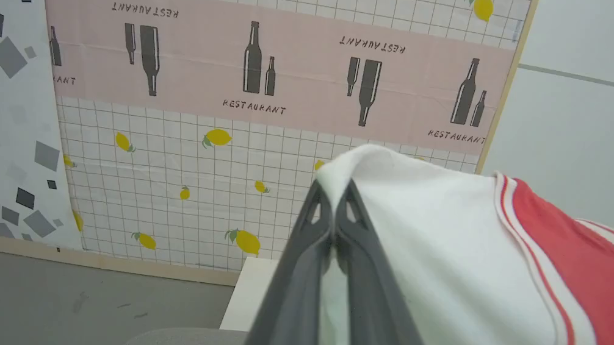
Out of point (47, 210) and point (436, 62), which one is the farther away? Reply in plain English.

The more distant is point (47, 210).

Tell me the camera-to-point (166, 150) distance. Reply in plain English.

Roughly 0.886m from the viewpoint.

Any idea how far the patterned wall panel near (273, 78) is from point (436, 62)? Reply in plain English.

Roughly 0.437m in a straight line.

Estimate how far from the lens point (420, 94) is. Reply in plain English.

Around 0.799m.

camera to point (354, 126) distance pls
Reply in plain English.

Approximately 0.839m.

